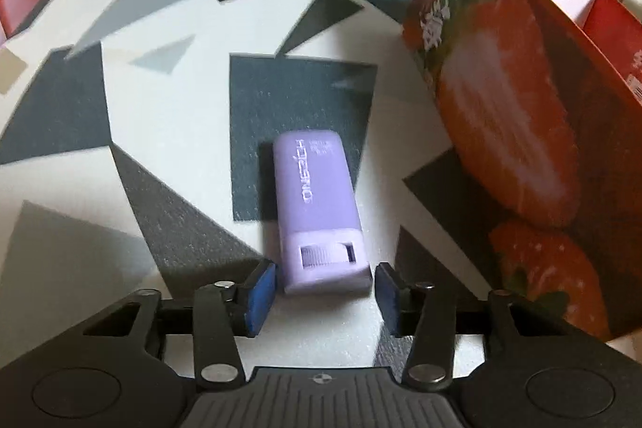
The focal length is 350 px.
Question: The lilac oblong gadget width? Use a full sentence.
Answer: From the image, the width of the lilac oblong gadget is estimated at 35mm.

